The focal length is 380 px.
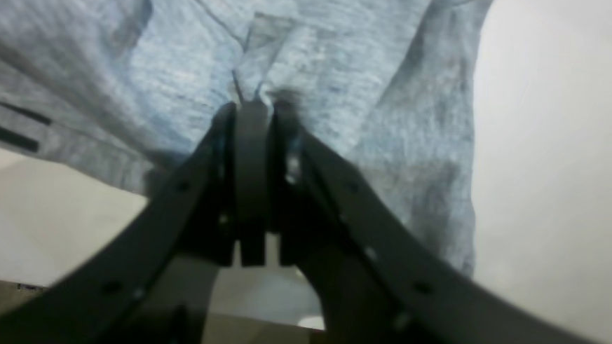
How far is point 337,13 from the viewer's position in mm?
143

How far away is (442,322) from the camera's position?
0.053 m

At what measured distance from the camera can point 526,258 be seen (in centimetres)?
21.8

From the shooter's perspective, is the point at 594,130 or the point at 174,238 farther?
the point at 594,130

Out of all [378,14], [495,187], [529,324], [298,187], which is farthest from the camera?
[495,187]

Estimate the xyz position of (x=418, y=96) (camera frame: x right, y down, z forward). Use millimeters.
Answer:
(45, -31, 155)

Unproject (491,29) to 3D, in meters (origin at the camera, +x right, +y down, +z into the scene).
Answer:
(0.084, -0.065, 0.175)

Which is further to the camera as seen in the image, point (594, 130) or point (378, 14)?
point (594, 130)

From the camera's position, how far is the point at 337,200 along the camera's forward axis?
7.9 centimetres

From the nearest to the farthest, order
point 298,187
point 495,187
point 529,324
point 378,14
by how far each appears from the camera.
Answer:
point 529,324, point 298,187, point 378,14, point 495,187

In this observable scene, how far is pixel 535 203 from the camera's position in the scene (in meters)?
0.208

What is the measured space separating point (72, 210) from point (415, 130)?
0.478 feet

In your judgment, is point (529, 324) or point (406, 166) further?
point (406, 166)

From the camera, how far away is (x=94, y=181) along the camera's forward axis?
0.154 m

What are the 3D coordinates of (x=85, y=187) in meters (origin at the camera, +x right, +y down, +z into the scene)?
(-0.091, 0.006, 0.155)

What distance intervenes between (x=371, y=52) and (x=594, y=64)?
0.126 m

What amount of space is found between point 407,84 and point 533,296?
0.155 metres

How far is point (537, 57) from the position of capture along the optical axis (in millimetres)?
183

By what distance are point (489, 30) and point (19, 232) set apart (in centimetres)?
22.5

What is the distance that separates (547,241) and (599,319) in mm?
75

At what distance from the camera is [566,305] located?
235 millimetres

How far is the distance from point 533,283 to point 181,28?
226mm

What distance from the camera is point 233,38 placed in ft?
0.471
